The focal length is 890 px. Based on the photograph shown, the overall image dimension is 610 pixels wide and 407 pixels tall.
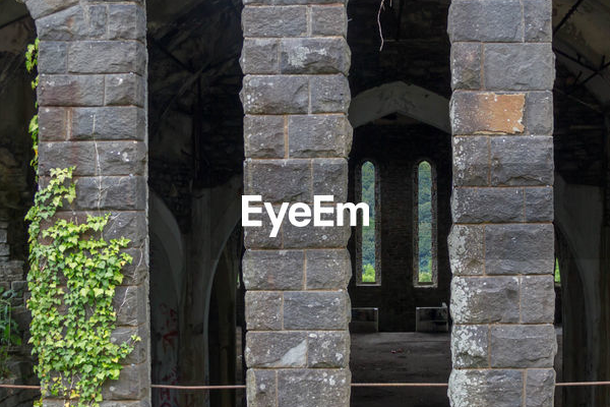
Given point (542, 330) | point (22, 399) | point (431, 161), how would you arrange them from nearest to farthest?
point (542, 330) → point (22, 399) → point (431, 161)

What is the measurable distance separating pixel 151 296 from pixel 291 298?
15.9 feet

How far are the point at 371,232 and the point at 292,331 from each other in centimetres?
1748

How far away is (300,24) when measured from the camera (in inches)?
191

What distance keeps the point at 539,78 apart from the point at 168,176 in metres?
5.39

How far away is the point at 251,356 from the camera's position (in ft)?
15.8

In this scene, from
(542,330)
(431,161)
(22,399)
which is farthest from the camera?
(431,161)

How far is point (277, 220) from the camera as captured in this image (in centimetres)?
483

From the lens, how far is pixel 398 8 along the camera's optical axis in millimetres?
9326

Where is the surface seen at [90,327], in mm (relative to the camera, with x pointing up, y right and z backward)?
(-669, -1144, -4961)

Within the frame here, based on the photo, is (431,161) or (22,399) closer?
(22,399)

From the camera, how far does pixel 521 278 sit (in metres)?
4.66

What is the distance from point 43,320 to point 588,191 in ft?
21.2

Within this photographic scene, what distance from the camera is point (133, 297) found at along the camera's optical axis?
195 inches

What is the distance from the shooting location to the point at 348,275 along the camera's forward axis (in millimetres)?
4864

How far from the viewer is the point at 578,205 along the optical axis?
9.58 m

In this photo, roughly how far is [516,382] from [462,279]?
24.4 inches

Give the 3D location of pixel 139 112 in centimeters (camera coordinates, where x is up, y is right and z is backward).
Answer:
(50, -90, -503)

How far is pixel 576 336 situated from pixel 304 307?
6.20 meters

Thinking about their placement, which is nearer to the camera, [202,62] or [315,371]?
[315,371]

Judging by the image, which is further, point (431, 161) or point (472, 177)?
point (431, 161)

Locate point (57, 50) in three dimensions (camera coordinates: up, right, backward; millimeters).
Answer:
(832, -1334, -5035)

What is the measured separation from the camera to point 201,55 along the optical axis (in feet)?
30.5
